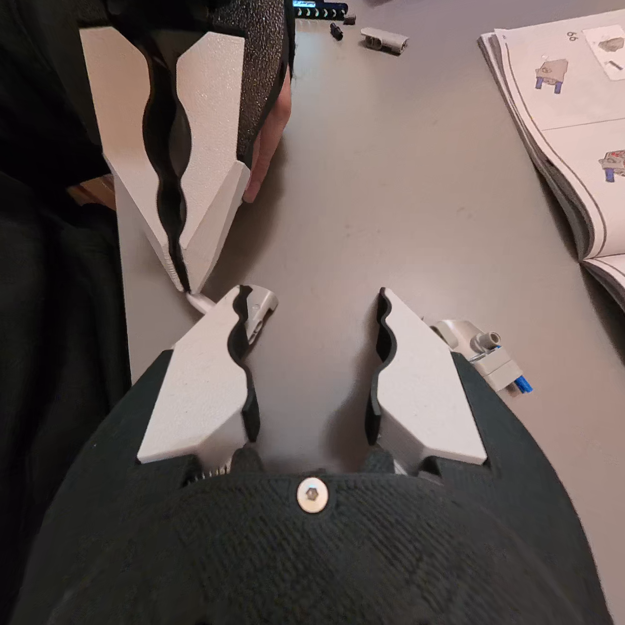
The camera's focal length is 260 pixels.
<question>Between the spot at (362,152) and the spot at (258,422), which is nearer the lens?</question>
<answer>the spot at (258,422)</answer>
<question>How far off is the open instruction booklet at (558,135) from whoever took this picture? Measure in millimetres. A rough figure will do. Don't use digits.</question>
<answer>one hundred sixty-seven millimetres</answer>
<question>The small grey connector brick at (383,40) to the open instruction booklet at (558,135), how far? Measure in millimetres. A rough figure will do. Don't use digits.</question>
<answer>one hundred fifty millimetres</answer>
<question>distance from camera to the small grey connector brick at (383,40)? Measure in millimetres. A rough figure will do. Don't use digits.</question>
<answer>two hundred nine millimetres</answer>
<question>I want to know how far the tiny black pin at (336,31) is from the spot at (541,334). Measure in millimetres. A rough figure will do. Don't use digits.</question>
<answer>two hundred eighty-one millimetres</answer>
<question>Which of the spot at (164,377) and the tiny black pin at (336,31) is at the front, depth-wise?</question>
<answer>the spot at (164,377)</answer>
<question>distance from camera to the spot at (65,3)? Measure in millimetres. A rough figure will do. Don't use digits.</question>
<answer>ninety-six millimetres</answer>
